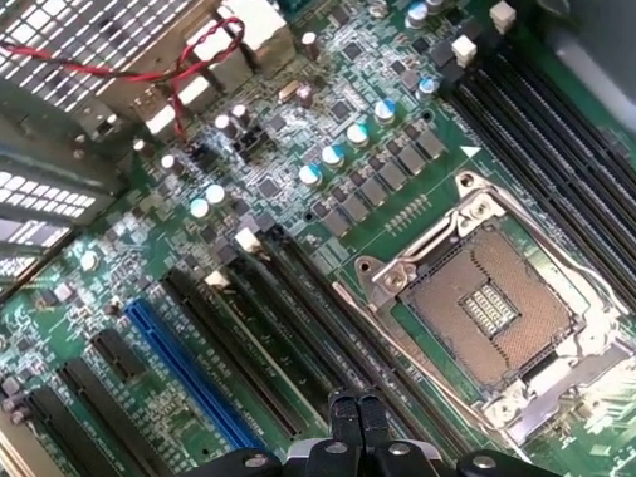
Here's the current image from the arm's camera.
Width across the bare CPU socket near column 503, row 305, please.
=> 2.3 in
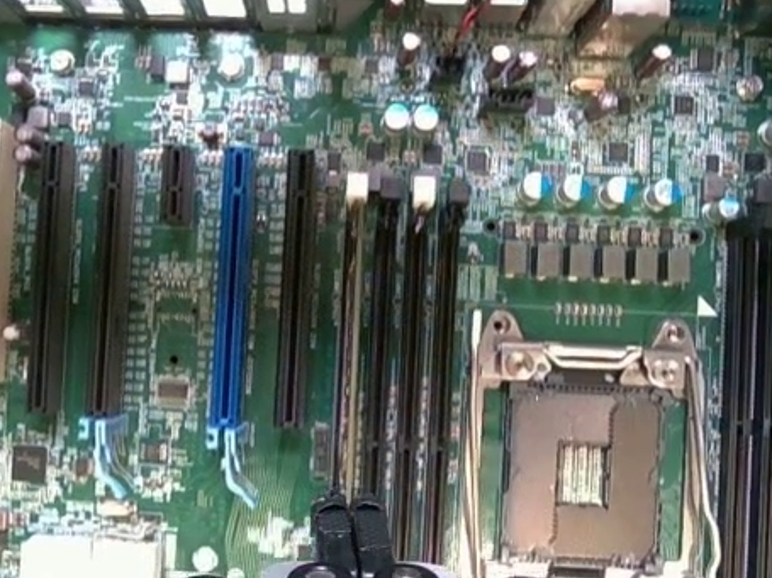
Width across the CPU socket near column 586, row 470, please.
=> 1.9 in
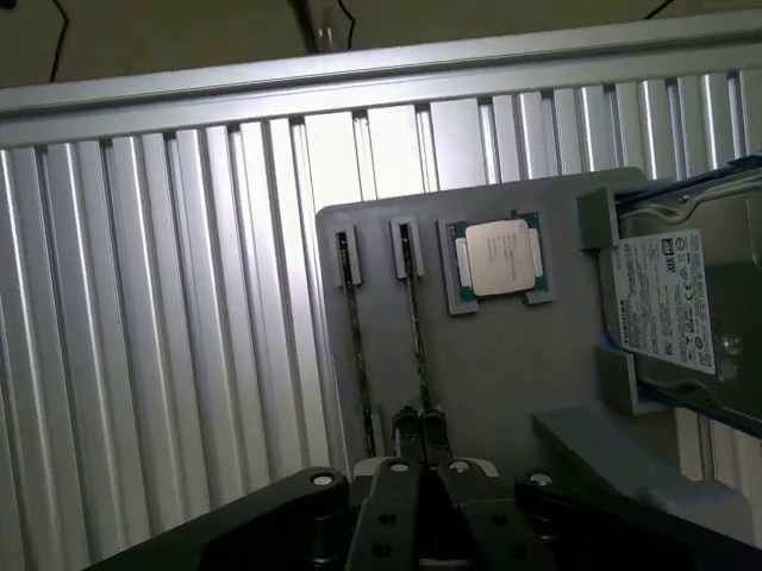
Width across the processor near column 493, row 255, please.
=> 2.0 in
